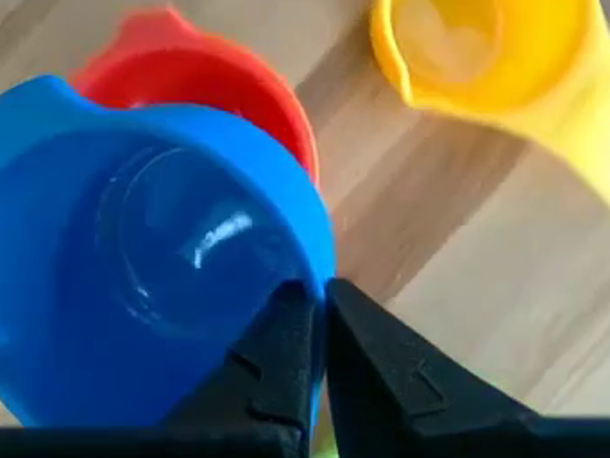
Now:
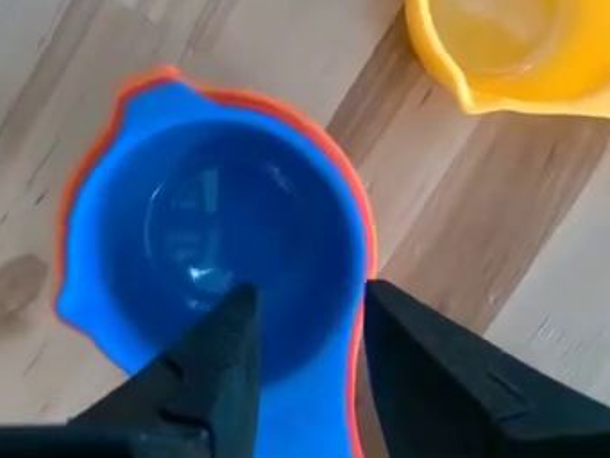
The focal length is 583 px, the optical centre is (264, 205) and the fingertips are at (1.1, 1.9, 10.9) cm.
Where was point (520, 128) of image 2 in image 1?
[448, 133]
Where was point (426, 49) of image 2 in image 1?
[382, 43]
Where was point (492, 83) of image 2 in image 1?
[431, 85]
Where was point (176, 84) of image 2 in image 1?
[172, 20]
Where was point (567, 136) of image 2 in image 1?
[485, 148]
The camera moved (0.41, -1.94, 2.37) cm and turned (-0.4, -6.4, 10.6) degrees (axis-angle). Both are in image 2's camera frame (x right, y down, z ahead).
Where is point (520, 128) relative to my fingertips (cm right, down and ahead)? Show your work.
In image 1: (448, 133)
Lens distortion: small
Without the rotation = (448, 133) rotated by (0.4, 6.4, -10.6) degrees = (505, 86)
Parallax in y = 86 - 128 = -42 px
Pixels from centre = 86 - 205 = -119 px
Depth = (focal length * move down - pixels from centre * move ahead) / parallax = (583 * (-1.94) - (-119) * 2.37) / (-42) = (-1131.02 - (-282.03)) / (-42) = -848.99 / (-42) = 20.2 cm
Right of the camera = (x - centre x) * depth / focal length = (520 - 264) * 20.2 / 583 = 8.9 cm
Down from the camera = (y - centre y) * depth / focal length = (128 - 205) * 20.2 / 583 = -2.7 cm
From the fingertips = (right, down, depth) - fingertips = (8.9, -2.7, 20.2) - (1.1, 1.9, 10.9) = (7.8, -4.6, 9.3) cm
Between the fingers? no
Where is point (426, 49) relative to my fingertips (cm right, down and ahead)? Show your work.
In image 1: (382, 43)
Lens distortion: small
Without the rotation = (382, 43) rotated by (0.4, 6.4, -10.6) degrees = (418, 9)
Parallax in y = 9 - 49 = -40 px
Pixels from centre = 9 - 205 = -196 px
Depth = (focal length * move down - pixels from centre * move ahead) / parallax = (583 * (-1.94) - (-196) * 2.37) / (-40) = (-1131.02 - (-464.52)) / (-40) = -666.5 / (-40) = 16.7 cm
Right of the camera = (x - centre x) * depth / focal length = (426 - 264) * 16.7 / 583 = 4.6 cm
Down from the camera = (y - centre y) * depth / focal length = (49 - 205) * 16.7 / 583 = -4.5 cm
From the fingertips = (right, down, depth) - fingertips = (4.6, -4.5, 16.7) - (1.1, 1.9, 10.9) = (3.5, -6.4, 5.8) cm
Between the fingers? no
